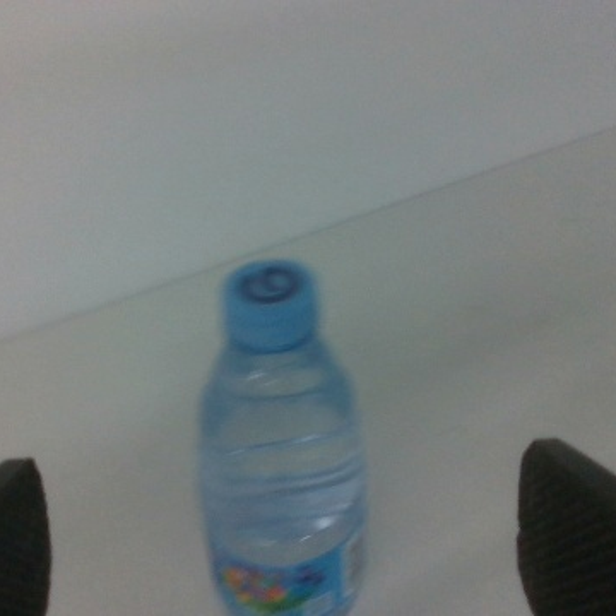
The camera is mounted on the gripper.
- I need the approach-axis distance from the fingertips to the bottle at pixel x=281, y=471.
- approximately 13.5 cm
